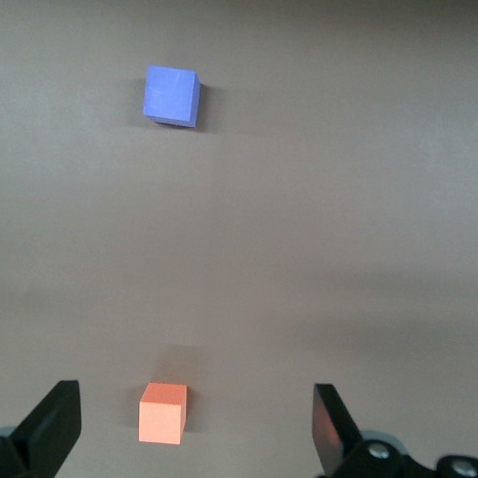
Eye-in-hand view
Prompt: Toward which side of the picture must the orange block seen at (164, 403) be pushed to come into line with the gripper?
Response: right

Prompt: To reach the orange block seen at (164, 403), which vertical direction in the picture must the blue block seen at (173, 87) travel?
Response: down

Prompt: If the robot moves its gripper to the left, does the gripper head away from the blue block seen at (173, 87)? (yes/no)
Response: No

